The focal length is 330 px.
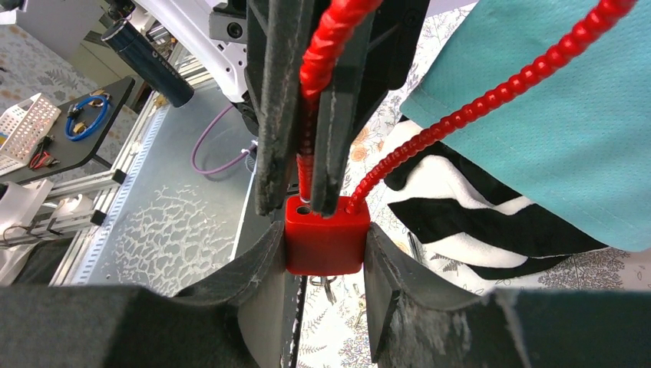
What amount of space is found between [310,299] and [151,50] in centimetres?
68.4

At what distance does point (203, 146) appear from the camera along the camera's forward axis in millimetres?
698

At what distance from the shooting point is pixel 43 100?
4.075ft

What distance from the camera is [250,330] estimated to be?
0.068m

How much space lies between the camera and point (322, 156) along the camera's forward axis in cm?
6.4

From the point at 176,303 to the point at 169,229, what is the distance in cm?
62.4

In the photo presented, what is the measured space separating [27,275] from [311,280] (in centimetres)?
78.3

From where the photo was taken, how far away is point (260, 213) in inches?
2.66

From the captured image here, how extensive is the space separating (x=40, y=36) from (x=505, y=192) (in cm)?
249.3

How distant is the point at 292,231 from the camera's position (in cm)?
12.8

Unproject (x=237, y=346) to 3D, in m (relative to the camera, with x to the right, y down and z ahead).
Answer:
(-0.017, 0.029, 0.061)

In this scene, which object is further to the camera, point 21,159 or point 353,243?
point 21,159

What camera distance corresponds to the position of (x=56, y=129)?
1.206 metres

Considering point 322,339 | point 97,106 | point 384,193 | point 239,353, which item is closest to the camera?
point 239,353

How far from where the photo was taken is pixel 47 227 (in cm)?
77.5

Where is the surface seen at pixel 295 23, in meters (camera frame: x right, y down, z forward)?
(-0.007, -0.032, 0.065)

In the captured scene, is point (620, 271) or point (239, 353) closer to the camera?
point (239, 353)
